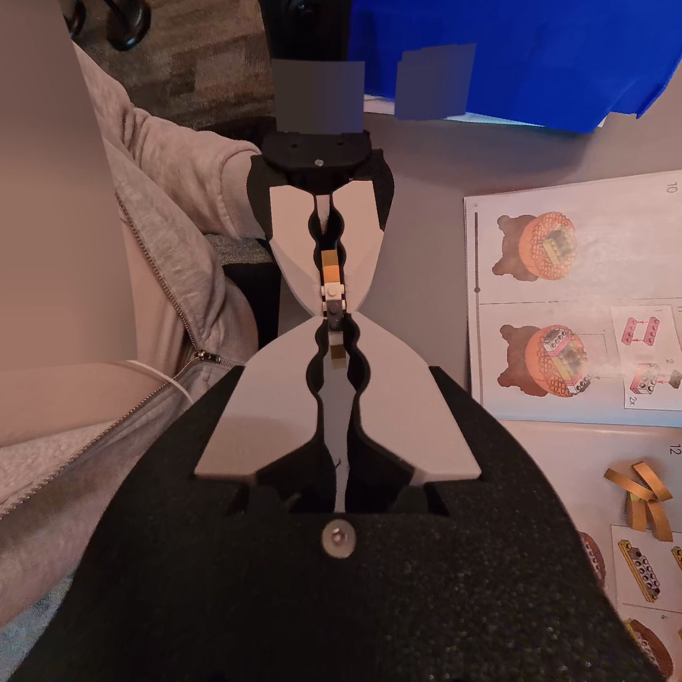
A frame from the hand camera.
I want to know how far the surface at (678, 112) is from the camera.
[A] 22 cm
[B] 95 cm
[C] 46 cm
[A]
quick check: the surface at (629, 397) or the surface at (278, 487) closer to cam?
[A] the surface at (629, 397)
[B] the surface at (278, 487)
[B]
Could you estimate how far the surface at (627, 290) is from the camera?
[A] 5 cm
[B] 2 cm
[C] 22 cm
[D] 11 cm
[C]
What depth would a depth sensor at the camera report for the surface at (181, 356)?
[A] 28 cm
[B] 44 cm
[A]
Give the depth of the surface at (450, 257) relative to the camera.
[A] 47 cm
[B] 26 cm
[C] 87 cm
[B]
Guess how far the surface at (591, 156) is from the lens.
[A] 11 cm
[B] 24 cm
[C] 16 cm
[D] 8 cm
[B]
